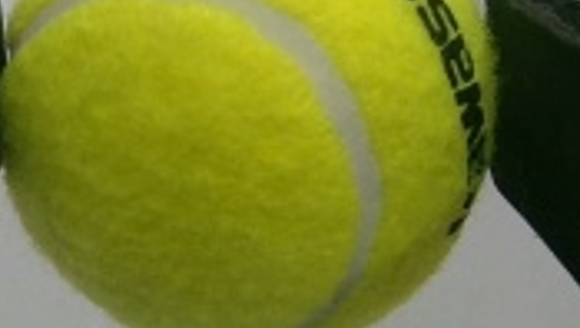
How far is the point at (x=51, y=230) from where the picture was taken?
About 96 millimetres.
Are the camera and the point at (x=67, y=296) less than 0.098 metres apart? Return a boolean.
False
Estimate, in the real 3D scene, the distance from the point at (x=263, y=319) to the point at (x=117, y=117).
About 32 millimetres.
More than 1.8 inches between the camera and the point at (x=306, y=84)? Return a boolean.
True
